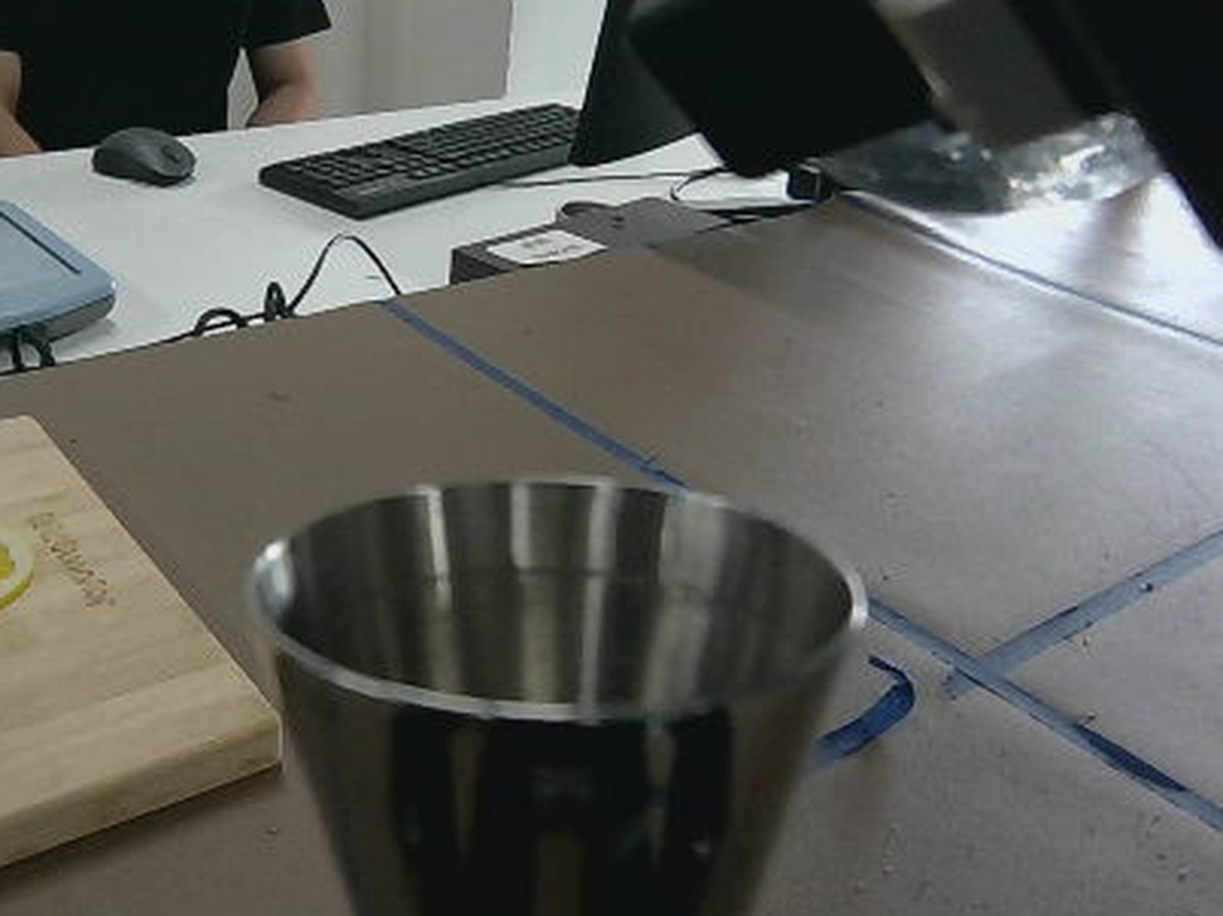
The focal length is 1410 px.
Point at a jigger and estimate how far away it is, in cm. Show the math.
Location: (553, 765)
Edges: (295, 750), (808, 750)
Size in pixels = 808 - 295 = 513 px
True size ~ 6.6 cm
Distance = focal length * true size / size in pixels = 1410 * 6.6 / 513 = 18.1 cm
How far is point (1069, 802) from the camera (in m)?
0.448
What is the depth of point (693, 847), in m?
0.173
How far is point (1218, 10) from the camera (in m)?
0.079
